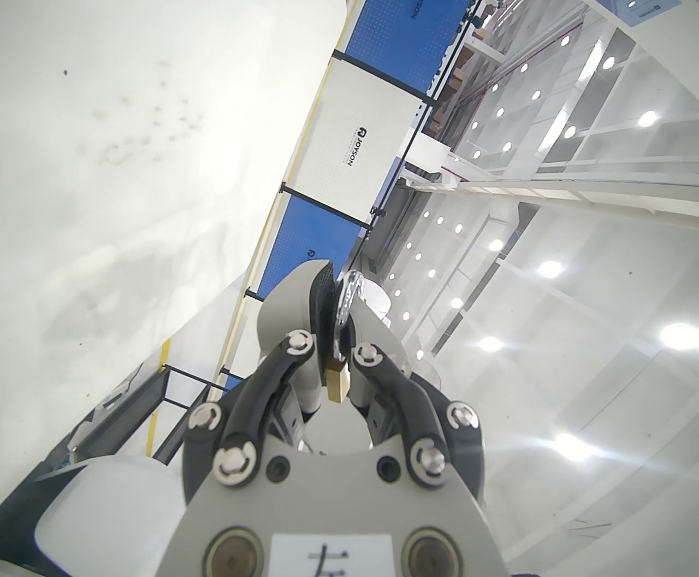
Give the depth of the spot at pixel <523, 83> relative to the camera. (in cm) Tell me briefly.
950 cm from the camera.

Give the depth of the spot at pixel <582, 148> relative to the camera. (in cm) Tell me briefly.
716 cm from the camera.

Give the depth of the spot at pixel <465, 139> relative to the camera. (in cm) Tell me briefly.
1094 cm from the camera.

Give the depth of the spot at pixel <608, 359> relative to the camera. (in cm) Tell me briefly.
590 cm from the camera.

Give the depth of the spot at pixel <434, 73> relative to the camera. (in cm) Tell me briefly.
252 cm from the camera.

